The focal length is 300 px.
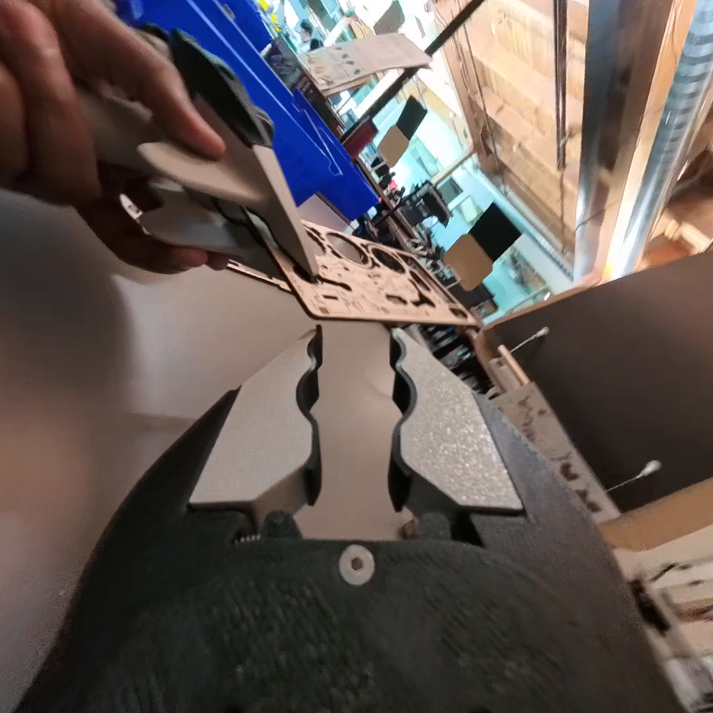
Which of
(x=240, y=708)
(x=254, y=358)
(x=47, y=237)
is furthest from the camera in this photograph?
(x=254, y=358)

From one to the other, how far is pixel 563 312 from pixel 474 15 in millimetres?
6849

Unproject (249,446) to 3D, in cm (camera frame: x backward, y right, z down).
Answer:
(-7.5, -2.6, 2.2)

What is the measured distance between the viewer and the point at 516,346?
453mm

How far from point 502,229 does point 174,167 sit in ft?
6.580

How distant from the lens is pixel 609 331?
0.455 meters

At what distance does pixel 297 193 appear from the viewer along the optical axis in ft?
1.711

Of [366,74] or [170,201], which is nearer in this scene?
[170,201]

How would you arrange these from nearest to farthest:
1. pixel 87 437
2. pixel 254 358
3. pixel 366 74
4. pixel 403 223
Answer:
pixel 87 437 < pixel 254 358 < pixel 366 74 < pixel 403 223

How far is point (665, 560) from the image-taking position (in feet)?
11.589

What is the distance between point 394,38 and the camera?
1104mm

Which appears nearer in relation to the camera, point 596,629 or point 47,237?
point 596,629

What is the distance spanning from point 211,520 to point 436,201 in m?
2.415

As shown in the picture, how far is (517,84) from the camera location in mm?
4597

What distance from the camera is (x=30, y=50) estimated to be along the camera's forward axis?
10.1 centimetres

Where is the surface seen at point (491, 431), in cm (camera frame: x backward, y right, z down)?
(-8.0, 3.6, 2.0)

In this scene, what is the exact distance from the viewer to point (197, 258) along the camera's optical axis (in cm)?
15.0

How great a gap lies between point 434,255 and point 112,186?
85.55 inches

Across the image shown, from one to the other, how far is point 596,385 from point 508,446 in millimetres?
460

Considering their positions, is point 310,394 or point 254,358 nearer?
point 310,394

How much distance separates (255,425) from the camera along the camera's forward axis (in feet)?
0.266

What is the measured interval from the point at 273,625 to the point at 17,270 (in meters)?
0.208

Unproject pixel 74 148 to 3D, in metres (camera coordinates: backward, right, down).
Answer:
(-0.116, -0.107, -0.079)
